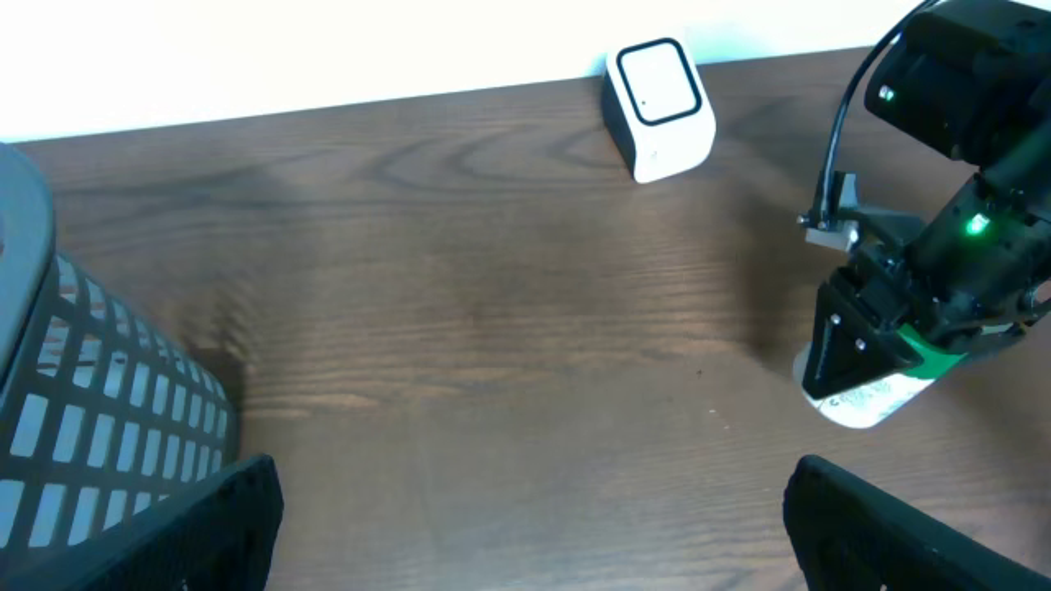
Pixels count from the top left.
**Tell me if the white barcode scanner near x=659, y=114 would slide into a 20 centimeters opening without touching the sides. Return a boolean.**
true

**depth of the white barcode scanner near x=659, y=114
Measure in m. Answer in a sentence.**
The distance from the camera to the white barcode scanner near x=659, y=114 is 0.524 meters.

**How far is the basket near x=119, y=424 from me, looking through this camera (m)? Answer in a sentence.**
Relative to the camera, the basket near x=119, y=424 sits at a depth of 0.288 meters.

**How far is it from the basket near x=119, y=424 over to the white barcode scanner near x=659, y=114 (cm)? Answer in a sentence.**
distance from the basket near x=119, y=424 to the white barcode scanner near x=659, y=114 is roughly 49.1 centimeters

